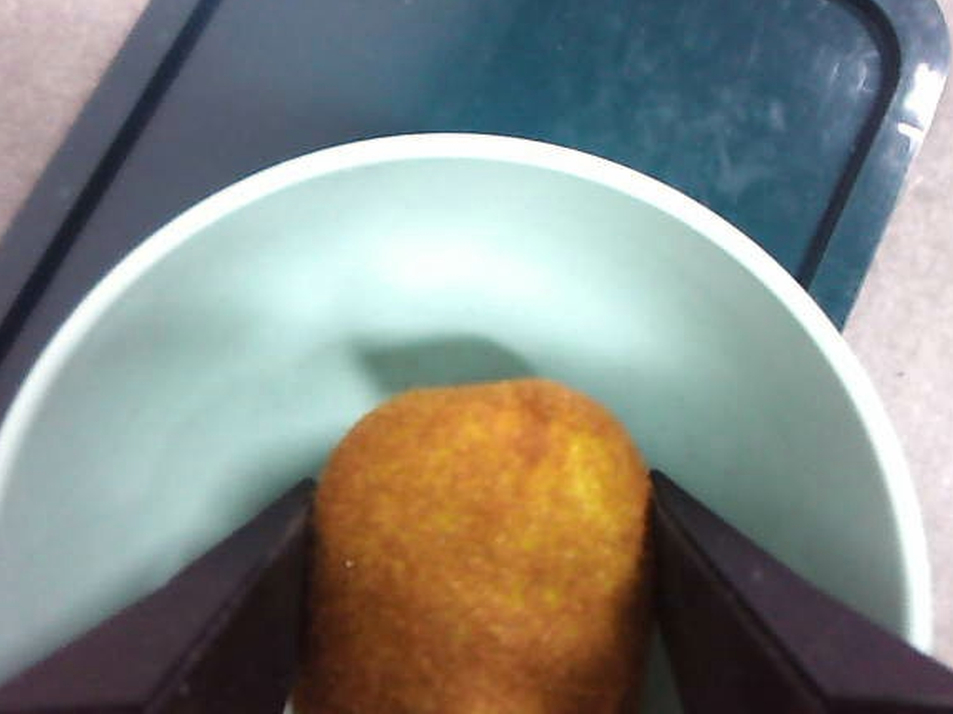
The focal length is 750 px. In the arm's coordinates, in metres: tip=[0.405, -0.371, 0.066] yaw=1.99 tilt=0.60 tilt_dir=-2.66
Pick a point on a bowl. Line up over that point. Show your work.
Bowl: at (362, 273)
Where the gripper would land: (490, 497)
Gap right in the image: about -0.023 m
Gap up in the image: about 0.040 m
Image right, in the arm's axes = (cos(yaw), sin(yaw)) = (cos(1.99), sin(1.99)) = (-0.407, 0.913)
Image up, in the arm's axes = (-sin(yaw), cos(yaw)) = (-0.913, -0.407)
Move = gap right * image right + gap up * image up = -0.023 * (-0.407, 0.913) + 0.040 * (-0.913, -0.407) = (-0.027, -0.037) m
Target = tip + move = (0.405, -0.371) + (-0.027, -0.037) = (0.378, -0.408) m
Distance to move = sqrt((-0.027)^2 + (-0.037)^2) = 0.046 m
Lined up before moving (within 0.02 m)? 0.046 >= 0.02, so no
